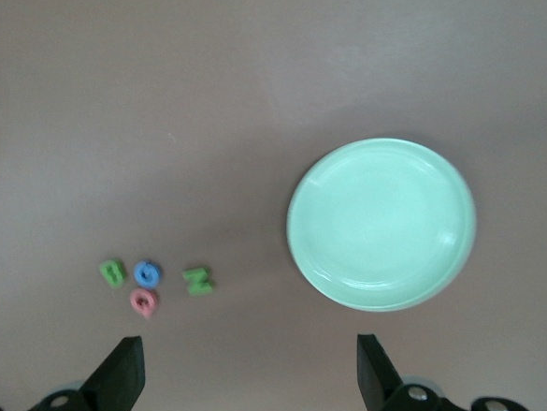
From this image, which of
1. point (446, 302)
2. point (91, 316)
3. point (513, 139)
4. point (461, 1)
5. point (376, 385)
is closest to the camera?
point (376, 385)

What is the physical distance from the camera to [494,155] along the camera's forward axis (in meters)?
0.390

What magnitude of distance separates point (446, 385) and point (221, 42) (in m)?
0.503

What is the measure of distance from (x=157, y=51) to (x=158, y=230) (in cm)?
20.9

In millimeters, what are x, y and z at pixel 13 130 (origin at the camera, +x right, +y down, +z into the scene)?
(-316, -91, 437)

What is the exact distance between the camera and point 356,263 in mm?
430

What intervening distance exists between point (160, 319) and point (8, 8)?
15.98 inches

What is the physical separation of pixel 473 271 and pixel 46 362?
1.961 feet

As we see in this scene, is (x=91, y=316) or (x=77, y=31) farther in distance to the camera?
(x=91, y=316)

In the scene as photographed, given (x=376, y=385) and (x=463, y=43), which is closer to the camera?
(x=376, y=385)

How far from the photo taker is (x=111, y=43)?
1.313ft

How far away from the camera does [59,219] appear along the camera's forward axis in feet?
1.512

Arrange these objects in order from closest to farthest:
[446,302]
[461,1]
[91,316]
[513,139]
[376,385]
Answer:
1. [376,385]
2. [461,1]
3. [513,139]
4. [446,302]
5. [91,316]

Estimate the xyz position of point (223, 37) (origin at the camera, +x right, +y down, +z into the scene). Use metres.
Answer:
(-0.054, -0.179, 0.387)

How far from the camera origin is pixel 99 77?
411 mm

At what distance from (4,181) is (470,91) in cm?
56.1

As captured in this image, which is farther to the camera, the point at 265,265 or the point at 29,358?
the point at 29,358

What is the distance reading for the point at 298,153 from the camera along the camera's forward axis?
0.410 m

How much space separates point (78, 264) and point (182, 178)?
19.2 cm

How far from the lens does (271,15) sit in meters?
0.377

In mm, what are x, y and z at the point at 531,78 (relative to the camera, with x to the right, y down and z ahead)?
(264, -130, 367)

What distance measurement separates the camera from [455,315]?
0.439 meters

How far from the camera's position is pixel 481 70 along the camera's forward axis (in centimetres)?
37.0
